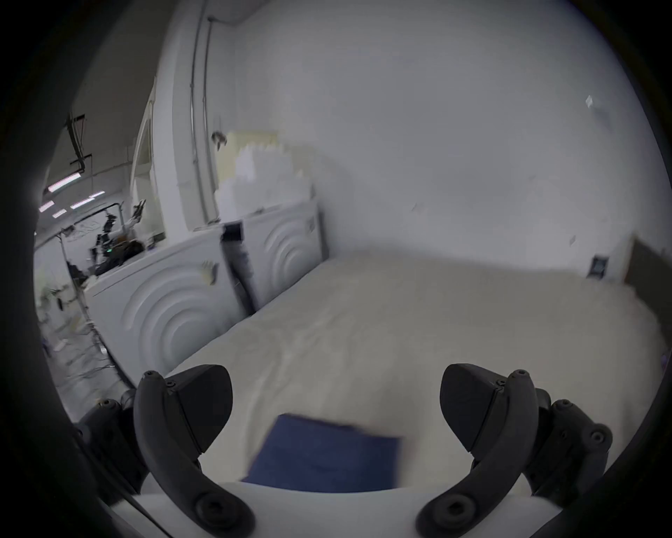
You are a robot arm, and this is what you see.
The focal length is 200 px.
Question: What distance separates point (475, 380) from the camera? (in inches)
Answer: 2.3 inches

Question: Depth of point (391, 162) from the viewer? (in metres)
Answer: 0.974 metres

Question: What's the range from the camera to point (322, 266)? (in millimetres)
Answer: 1048 millimetres

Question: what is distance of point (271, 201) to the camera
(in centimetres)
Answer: 92.8 centimetres

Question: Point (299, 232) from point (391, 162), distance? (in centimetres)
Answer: 64.5 centimetres

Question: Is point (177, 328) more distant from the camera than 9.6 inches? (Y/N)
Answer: Y

